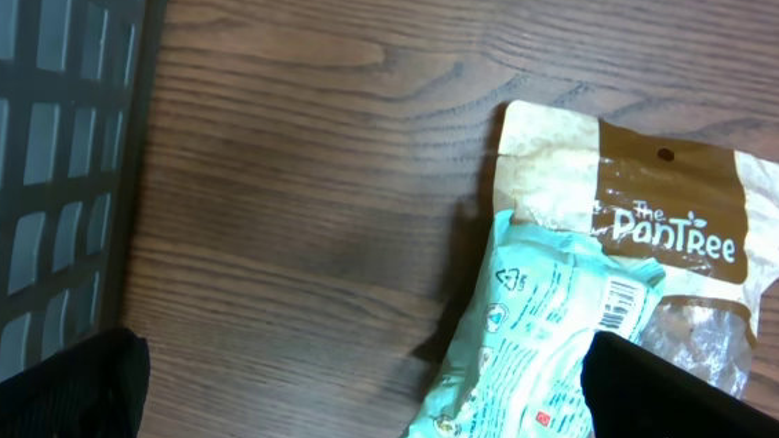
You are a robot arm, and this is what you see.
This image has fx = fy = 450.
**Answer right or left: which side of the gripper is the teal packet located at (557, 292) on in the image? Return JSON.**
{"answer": "right"}

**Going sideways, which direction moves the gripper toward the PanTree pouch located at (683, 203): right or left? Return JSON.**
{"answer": "right"}

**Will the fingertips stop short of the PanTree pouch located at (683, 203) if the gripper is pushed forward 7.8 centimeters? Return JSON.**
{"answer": true}

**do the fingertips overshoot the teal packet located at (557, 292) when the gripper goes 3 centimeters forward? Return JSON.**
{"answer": false}

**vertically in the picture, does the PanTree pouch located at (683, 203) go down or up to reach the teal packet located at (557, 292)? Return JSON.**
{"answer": "down"}

